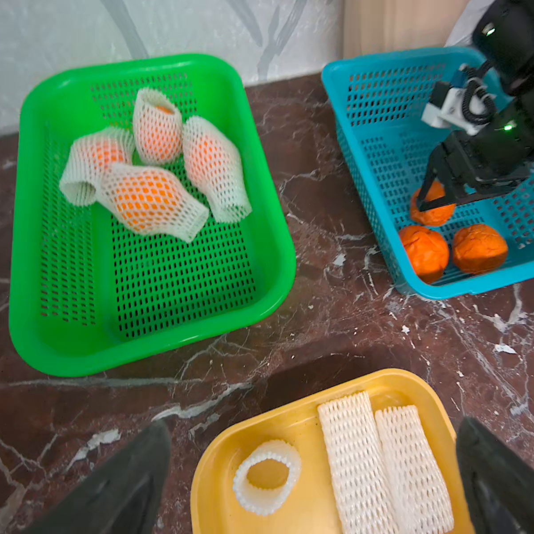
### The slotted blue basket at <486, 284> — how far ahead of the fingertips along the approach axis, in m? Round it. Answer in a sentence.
The forward distance from the fingertips along the gripper's axis to the slotted blue basket at <486, 284> is 0.21m.

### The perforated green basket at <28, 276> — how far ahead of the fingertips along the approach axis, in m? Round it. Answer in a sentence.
The forward distance from the fingertips along the gripper's axis to the perforated green basket at <28, 276> is 0.19m.

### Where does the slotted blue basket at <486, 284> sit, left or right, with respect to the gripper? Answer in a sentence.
Horizontally, the slotted blue basket at <486, 284> is offset from the gripper to the right.

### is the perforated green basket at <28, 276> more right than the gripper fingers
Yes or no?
No

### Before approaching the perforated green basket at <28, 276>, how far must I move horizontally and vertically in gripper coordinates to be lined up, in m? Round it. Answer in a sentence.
To line the gripper up with the perforated green basket at <28, 276> in its own frame, it should move 0.27m left and 0.05m down.

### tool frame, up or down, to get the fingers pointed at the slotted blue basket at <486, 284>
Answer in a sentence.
For pointing at the slotted blue basket at <486, 284>, the required vertical shift in the gripper's own frame is down.

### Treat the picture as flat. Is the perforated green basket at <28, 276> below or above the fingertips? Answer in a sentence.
The perforated green basket at <28, 276> appears above the fingertips in the picture.

